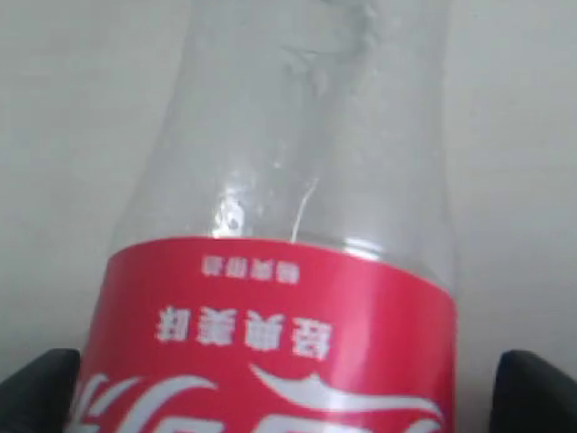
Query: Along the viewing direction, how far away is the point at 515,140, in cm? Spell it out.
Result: sixteen centimetres
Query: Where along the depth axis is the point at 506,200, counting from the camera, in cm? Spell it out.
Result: fifteen centimetres
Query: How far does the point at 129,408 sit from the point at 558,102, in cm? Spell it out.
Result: thirteen centimetres
